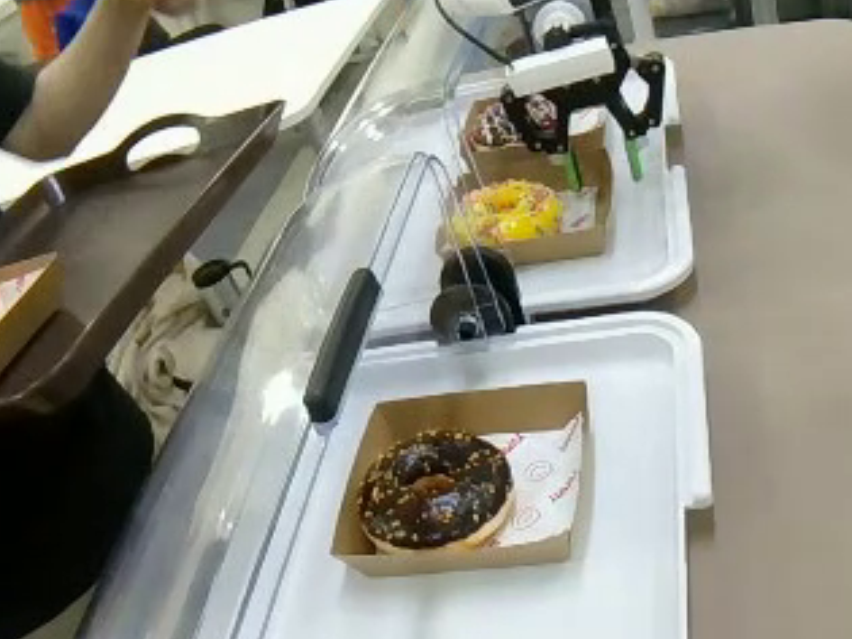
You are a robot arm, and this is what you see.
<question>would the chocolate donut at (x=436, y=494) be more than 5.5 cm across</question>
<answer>Yes.</answer>
